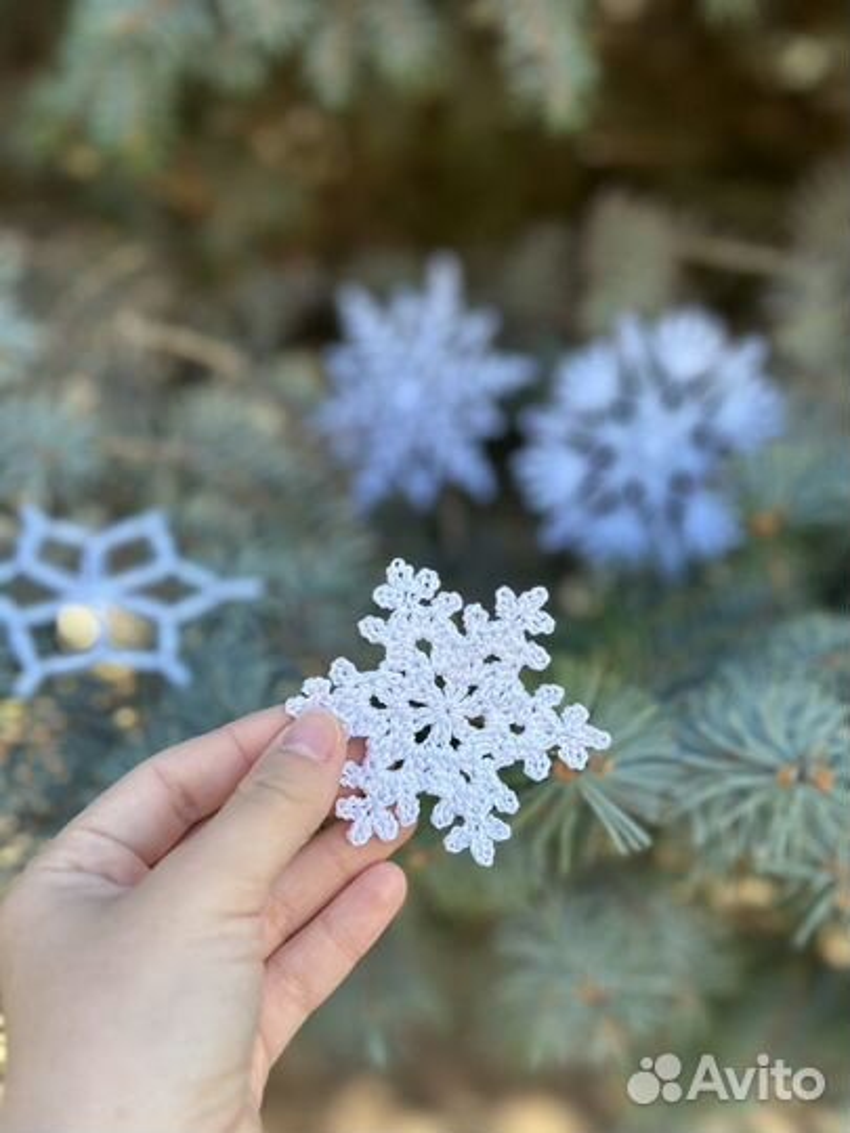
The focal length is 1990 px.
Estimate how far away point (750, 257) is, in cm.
78.3
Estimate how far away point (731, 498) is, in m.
0.705
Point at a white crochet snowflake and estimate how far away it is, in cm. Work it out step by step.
Position in the image: (448, 714)
Opposite edges: (448, 848), (460, 601)
Apparent size = sqrt((460 - 448)**2 + (848 - 601)**2) = 247 px
Actual size ~ 6.5 cm
Distance from the camera = focal length * actual size / apparent size = 1990 * 6.5 / 247 = 52.4 cm
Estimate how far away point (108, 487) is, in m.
0.722
